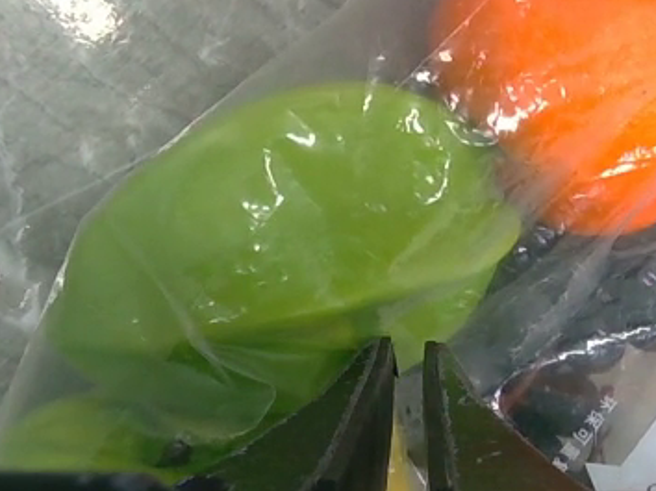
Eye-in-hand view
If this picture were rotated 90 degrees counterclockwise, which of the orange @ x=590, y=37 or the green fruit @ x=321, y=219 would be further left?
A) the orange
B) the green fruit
A) the orange

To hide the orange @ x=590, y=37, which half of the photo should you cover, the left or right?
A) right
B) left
A) right

